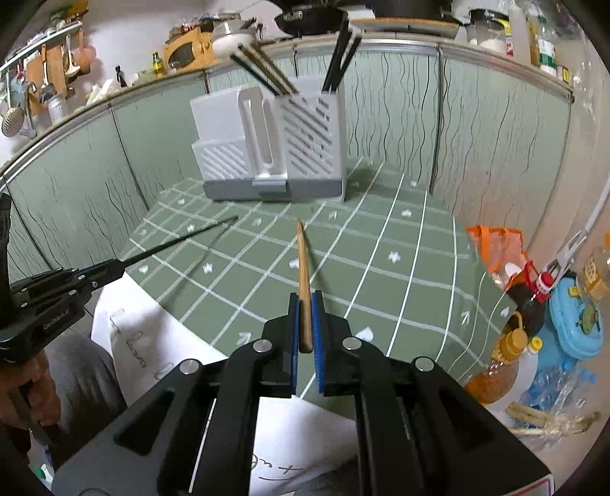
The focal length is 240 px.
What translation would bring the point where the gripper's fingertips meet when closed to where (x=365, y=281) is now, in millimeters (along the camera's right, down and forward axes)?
(63, 2, 103)

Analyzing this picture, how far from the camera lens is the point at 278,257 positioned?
270 mm

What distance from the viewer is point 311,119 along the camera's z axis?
0.267 metres

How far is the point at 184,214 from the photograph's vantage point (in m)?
0.376

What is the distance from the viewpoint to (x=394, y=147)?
64.3cm

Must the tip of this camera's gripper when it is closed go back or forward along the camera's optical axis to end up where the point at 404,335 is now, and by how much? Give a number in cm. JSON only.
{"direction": "forward", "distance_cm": 5.1}

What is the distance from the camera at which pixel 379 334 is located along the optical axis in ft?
0.610

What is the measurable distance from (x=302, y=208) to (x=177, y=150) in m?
0.763

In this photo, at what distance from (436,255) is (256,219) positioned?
0.247m

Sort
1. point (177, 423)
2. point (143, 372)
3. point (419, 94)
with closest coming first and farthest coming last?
1. point (177, 423)
2. point (143, 372)
3. point (419, 94)

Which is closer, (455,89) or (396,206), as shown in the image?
(396,206)

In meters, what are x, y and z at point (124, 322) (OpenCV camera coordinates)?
(-0.215, 0.095, 0.210)

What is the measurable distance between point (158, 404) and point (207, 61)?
137.9 cm

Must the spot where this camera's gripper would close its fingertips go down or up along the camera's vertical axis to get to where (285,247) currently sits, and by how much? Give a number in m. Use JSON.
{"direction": "up", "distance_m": 0.032}

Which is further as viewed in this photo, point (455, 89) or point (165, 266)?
point (455, 89)

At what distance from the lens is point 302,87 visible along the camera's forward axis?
1.001 feet

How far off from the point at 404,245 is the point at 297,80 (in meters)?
0.287

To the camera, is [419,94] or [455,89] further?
[419,94]

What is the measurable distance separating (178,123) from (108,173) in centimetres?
34.9

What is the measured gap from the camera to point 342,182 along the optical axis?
1.063ft

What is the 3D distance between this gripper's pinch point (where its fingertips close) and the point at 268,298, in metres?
0.108

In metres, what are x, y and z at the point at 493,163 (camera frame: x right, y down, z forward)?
(0.551, -0.230, 0.480)

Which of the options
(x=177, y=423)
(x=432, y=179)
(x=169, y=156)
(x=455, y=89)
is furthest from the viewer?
(x=169, y=156)

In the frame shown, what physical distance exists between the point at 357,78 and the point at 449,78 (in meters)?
0.272

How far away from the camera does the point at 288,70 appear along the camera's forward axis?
2.059 feet

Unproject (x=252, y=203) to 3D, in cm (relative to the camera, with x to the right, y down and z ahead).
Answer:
(-8.2, -6.4, 36.9)

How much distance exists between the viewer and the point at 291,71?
24.49 inches
